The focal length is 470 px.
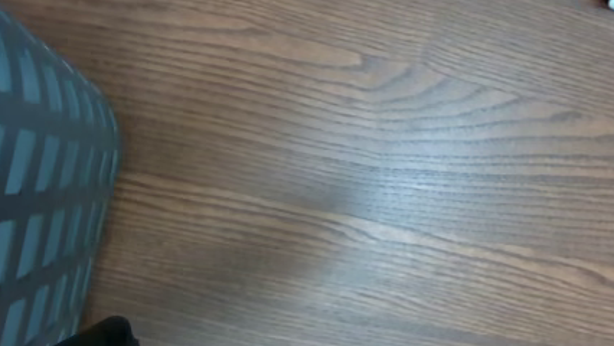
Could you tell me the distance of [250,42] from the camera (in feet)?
1.17

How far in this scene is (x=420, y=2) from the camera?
1.175 ft

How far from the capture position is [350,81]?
0.36 m

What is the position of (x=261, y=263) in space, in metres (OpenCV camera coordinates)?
(-0.033, 0.067, 0.354)

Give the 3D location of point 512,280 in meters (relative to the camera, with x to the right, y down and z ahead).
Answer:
(0.164, 0.086, 0.356)

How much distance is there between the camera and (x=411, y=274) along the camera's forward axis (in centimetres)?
35.5

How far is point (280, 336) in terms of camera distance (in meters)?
0.35

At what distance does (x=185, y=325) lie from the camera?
0.35m

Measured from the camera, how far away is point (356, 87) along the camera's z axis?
35.7 cm

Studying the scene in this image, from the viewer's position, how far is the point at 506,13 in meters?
0.36

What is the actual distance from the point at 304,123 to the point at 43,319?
0.20 m

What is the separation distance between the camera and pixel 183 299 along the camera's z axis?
1.159 ft

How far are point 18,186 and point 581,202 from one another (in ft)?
1.22

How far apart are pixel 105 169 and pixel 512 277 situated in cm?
30.1

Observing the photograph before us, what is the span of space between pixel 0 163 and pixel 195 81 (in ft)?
0.64

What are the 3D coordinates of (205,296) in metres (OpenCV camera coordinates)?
(-0.073, 0.090, 0.353)

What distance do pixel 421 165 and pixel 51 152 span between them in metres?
0.24

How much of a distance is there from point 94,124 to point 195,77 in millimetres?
108
